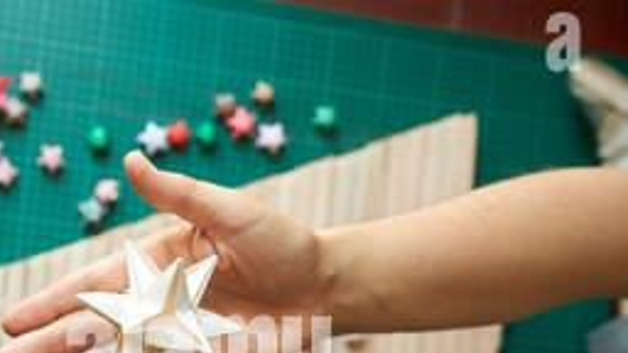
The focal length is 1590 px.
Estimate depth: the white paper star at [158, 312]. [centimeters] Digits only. 80.8
